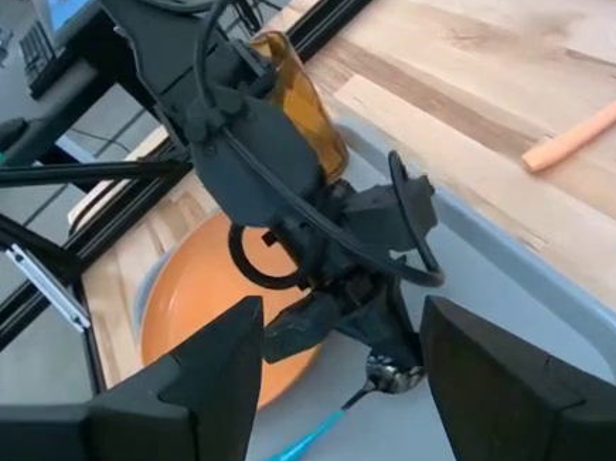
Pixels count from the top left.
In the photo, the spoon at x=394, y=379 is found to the right of the gripper.
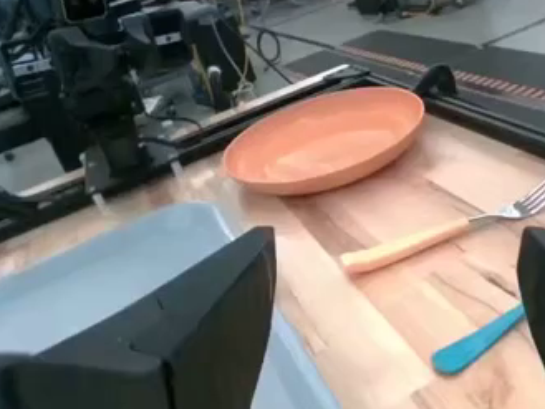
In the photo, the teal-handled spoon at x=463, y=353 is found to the right of the gripper.
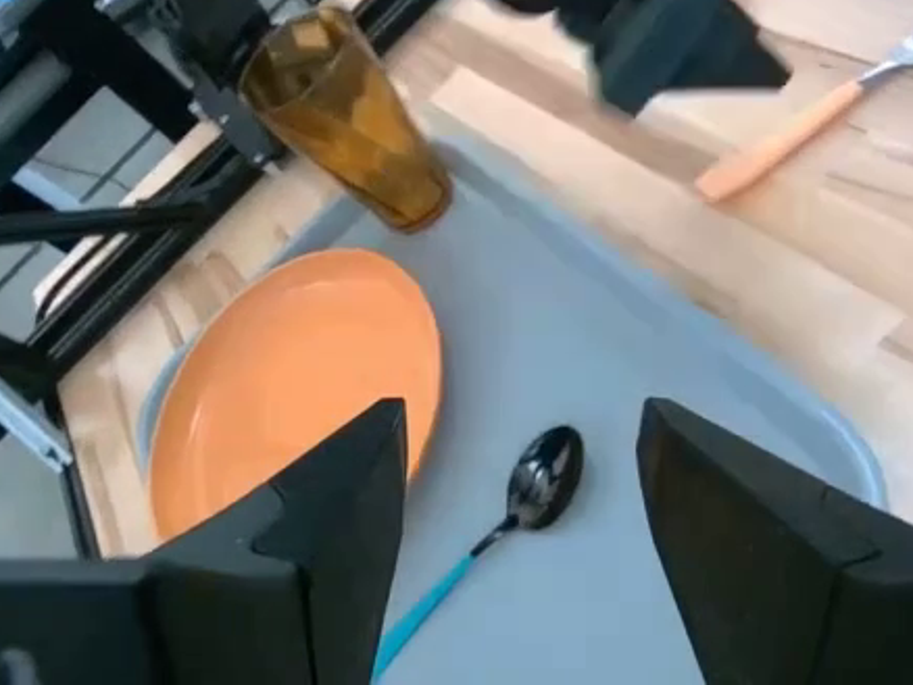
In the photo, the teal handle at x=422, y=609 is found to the left of the gripper.
